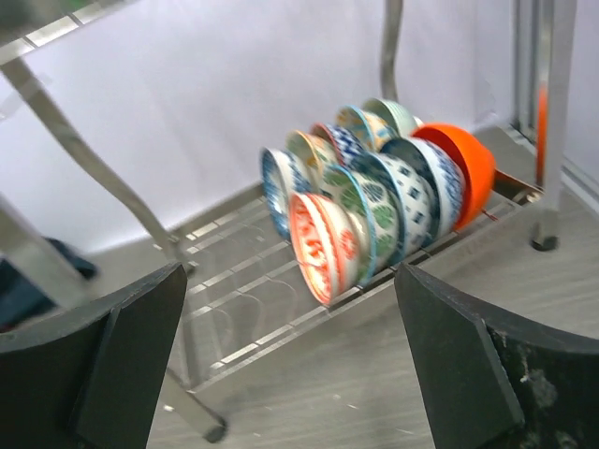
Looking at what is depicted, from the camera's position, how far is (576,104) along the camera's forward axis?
1.515 feet

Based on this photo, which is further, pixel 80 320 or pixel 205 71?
pixel 205 71

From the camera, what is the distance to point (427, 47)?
52.4 centimetres

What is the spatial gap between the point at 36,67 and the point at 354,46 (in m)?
0.47

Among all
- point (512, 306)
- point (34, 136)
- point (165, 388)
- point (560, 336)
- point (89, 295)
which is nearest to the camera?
point (560, 336)

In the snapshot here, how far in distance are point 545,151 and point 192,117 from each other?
0.48 m

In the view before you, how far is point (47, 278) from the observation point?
22.2cm

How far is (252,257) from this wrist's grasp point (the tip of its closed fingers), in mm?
393

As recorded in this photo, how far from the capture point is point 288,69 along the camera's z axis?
0.54 meters

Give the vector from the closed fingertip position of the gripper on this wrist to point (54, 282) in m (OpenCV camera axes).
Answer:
(-0.146, 0.016, 0.076)

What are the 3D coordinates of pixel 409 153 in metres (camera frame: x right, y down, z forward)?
(0.110, -0.072, 0.352)

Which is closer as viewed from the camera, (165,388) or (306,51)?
(165,388)

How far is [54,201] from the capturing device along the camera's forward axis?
2.238 ft

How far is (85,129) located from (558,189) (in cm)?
65.6

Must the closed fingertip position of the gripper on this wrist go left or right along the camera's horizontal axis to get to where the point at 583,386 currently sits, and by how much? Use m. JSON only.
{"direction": "right", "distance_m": 0.044}

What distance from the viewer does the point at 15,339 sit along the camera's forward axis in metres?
0.07

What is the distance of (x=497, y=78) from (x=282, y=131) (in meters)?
0.34

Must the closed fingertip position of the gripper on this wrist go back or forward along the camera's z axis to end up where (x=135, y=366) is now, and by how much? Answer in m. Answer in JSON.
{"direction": "back", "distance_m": 0.044}

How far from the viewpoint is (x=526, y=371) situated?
0.216 feet

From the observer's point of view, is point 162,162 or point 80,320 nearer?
point 80,320

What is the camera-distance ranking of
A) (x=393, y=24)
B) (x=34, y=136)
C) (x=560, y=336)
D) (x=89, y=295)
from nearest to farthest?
(x=560, y=336)
(x=89, y=295)
(x=393, y=24)
(x=34, y=136)

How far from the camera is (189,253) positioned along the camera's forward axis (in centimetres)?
60.6

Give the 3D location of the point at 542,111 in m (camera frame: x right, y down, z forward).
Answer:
(0.205, -0.097, 0.300)

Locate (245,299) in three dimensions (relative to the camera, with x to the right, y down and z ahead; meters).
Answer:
(-0.063, 0.092, 0.477)

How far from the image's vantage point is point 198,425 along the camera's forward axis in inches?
13.22

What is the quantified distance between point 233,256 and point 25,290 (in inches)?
15.36

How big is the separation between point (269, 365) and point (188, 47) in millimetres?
450
